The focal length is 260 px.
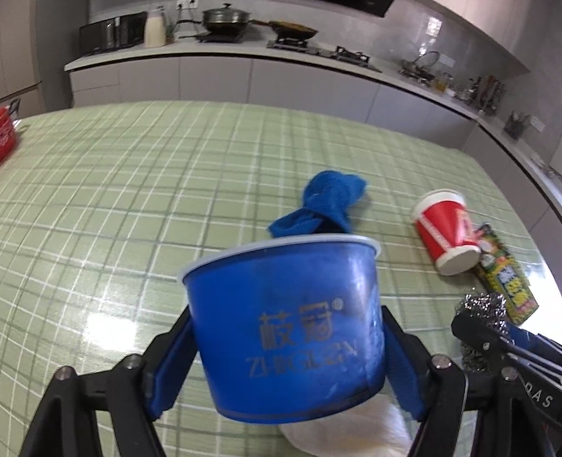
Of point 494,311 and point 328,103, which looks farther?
point 328,103

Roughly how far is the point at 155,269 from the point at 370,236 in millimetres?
214

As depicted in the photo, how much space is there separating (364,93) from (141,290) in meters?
1.603

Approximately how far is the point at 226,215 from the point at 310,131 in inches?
9.31

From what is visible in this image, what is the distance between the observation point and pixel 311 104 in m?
1.442

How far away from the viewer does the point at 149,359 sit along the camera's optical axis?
2.69 inches

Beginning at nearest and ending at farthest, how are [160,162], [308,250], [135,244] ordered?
[308,250], [135,244], [160,162]

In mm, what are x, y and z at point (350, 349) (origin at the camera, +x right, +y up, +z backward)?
(22, -37, -73)

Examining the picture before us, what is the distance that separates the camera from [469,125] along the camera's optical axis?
1.453 m

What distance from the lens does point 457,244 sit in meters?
0.219

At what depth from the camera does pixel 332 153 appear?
1.223ft

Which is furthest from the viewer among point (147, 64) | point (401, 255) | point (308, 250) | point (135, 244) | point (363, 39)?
point (363, 39)

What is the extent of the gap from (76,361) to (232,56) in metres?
1.527

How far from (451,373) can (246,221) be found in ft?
0.716

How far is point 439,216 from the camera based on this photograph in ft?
0.792

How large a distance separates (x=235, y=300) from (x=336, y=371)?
0.125 ft

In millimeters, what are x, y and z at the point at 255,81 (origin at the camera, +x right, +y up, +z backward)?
(-147, 848, -1331)

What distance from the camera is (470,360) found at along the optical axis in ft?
0.457

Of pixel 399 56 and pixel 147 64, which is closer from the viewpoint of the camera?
pixel 147 64

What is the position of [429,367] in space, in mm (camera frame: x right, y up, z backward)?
(47, -43, -65)

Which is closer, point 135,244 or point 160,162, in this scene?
point 135,244

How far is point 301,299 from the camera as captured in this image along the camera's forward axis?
73 mm

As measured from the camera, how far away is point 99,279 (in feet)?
0.601
